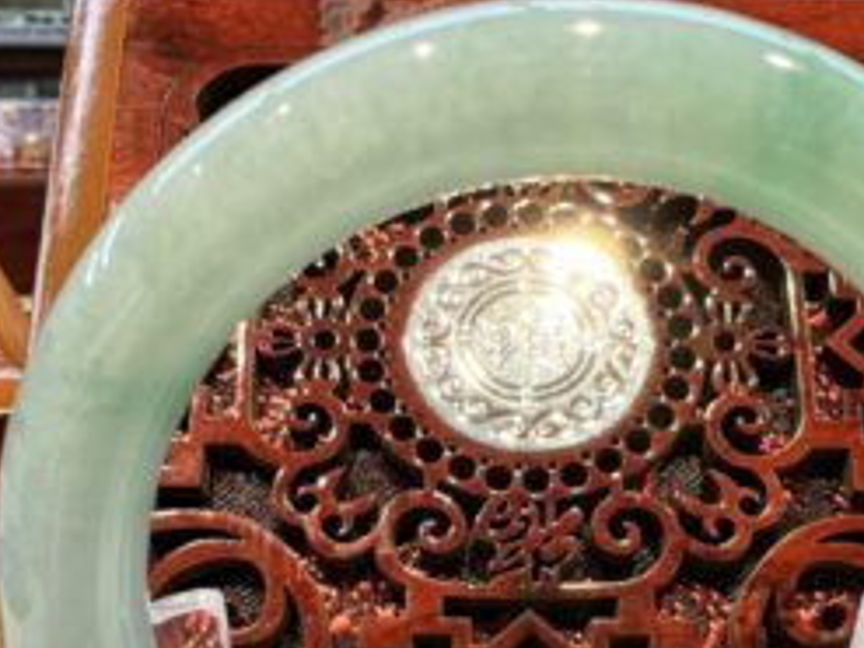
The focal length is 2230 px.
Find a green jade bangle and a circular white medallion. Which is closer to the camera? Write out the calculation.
Green jade bangle: at (641, 134), depth ≈ 14.7 cm
Circular white medallion: at (529, 341), depth ≈ 20.2 cm
Comparison: 14.7 < 20.2
Closer to the camera: green jade bangle
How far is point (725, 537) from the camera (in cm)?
20.2
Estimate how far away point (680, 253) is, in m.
0.21
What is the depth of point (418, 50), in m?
0.15
